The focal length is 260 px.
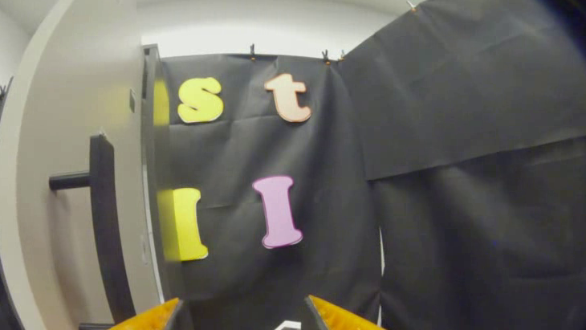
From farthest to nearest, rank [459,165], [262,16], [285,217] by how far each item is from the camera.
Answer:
[262,16]
[285,217]
[459,165]

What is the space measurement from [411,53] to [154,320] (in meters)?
1.10

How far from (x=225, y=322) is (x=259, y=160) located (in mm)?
727

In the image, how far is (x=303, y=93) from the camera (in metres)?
1.15

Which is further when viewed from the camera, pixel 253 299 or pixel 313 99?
pixel 313 99

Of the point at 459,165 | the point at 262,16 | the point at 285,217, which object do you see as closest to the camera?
the point at 459,165

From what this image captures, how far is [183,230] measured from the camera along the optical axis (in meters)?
0.83

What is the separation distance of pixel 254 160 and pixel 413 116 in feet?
2.08

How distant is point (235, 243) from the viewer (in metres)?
0.86

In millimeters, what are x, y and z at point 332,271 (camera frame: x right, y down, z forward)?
(174, 469, 934)

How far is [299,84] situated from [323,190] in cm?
56.1

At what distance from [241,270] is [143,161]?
0.65 m

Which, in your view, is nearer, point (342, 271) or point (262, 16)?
point (342, 271)

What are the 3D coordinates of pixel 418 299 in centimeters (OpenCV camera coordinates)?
(51.4, 53.8, 77.9)

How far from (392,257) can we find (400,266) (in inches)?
2.34

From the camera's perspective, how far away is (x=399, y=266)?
898 millimetres

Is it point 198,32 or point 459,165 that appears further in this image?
point 198,32

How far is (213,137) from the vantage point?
957mm

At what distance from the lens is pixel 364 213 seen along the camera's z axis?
1025 mm

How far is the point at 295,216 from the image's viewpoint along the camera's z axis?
953 mm

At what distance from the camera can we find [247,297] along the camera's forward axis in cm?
82.3

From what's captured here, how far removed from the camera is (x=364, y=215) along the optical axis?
1.02 metres

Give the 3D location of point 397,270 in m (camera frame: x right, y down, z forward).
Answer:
(0.444, 0.455, 0.900)
